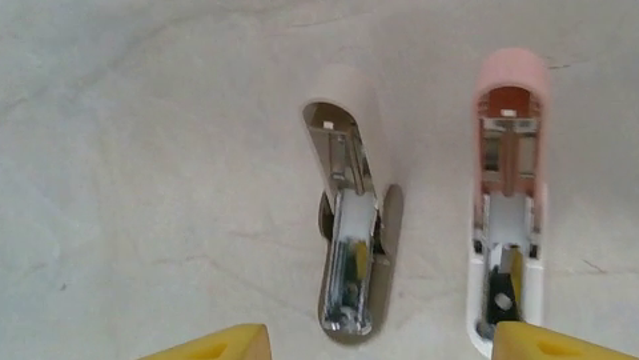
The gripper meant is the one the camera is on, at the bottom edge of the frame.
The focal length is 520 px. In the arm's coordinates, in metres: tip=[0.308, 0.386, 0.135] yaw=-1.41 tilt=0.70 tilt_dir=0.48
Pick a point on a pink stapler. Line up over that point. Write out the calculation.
Pink stapler: at (511, 95)
Where the gripper would land: (456, 302)
Error right in the image ≈ 0.026 m
Error up in the image ≈ 0.062 m
Image right, in the arm's axes = (cos(yaw), sin(yaw)) = (cos(-1.41), sin(-1.41)) = (0.160, -0.987)
Image up, in the arm's axes = (-sin(yaw), cos(yaw)) = (0.987, 0.160)
Move = error right · image right + error up · image up = 0.026 · (0.160, -0.987) + 0.062 · (0.987, 0.160) = (0.065, -0.016) m
Goal = tip + move = (0.308, 0.386) + (0.065, -0.016) = (0.373, 0.370) m
Length of the move = √(0.065² + (-0.016)²) = 0.067 m
Lined up before the move (within 0.02 m)? 0.067 ≥ 0.02, so no
